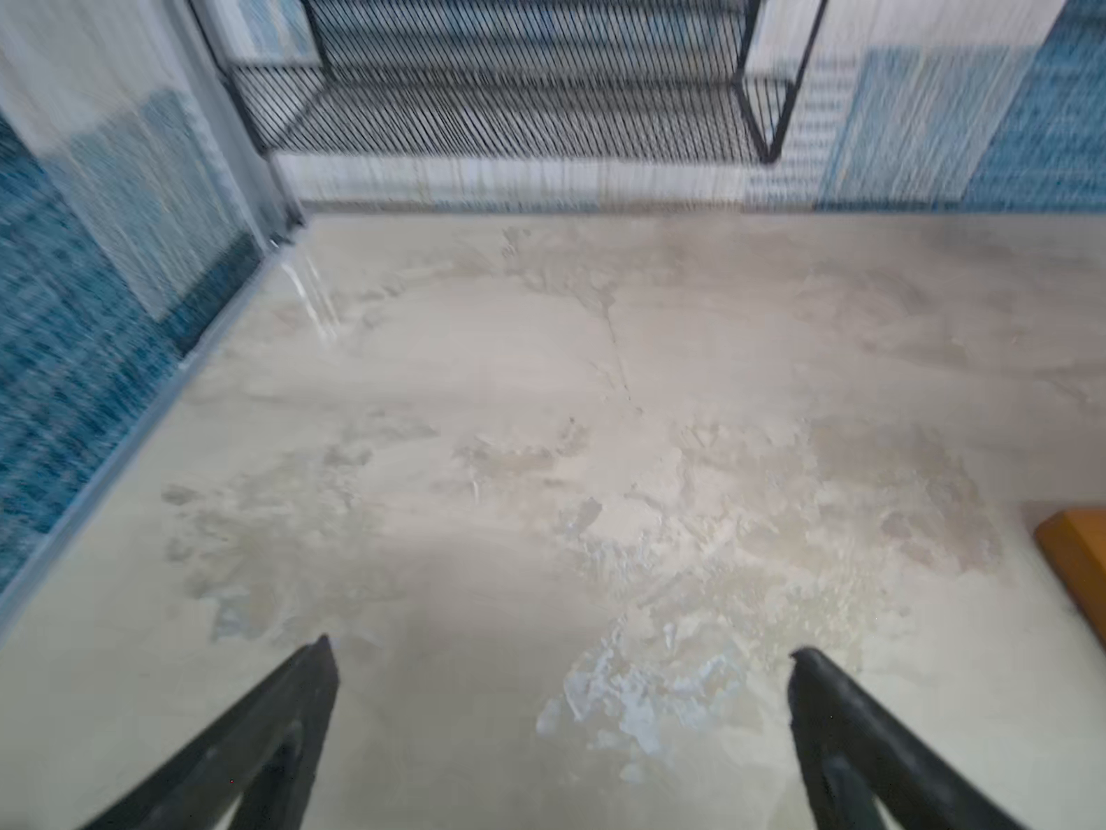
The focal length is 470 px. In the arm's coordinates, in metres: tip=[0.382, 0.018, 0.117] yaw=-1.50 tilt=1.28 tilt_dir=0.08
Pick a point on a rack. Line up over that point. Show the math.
Rack: at (425, 77)
Going straight down, the gripper lands at: (561, 784)
Gap right in the picture: about -0.094 m
Gap up in the picture: about 0.382 m
Picture right, in the arm's axes = (cos(yaw), sin(yaw)) = (cos(-1.50), sin(-1.50)) = (0.071, -0.997)
Picture up, in the arm's axes = (-sin(yaw), cos(yaw)) = (0.997, 0.071)
Move = gap right * picture right + gap up * picture up = -0.094 * (0.071, -0.997) + 0.382 * (0.997, 0.071) = (0.374, 0.121) m
Goal = tip + move = (0.382, 0.018) + (0.374, 0.121) = (0.756, 0.139) m
Distance to move = sqrt(0.374^2 + 0.121^2) = 0.393 m
Already lined up (within 0.02 m)? 0.393 >= 0.02, so no
